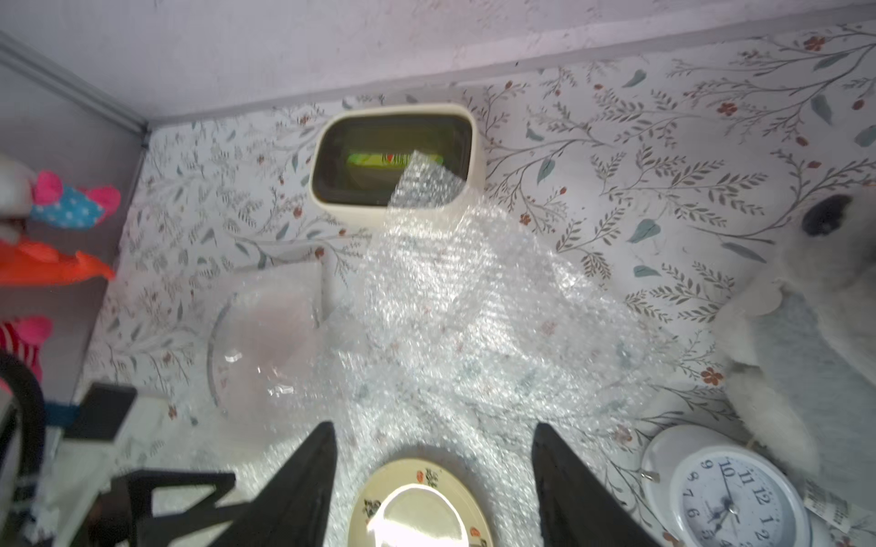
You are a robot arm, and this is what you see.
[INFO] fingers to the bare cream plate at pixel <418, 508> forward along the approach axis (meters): 0.120
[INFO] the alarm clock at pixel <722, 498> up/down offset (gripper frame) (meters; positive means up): -0.155
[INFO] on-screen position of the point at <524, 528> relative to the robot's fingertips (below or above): below
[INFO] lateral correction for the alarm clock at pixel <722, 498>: right
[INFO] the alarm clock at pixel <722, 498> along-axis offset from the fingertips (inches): 2.7
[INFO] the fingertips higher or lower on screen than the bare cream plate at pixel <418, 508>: higher
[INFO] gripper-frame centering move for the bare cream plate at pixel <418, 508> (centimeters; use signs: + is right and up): (-1.9, -26.6)
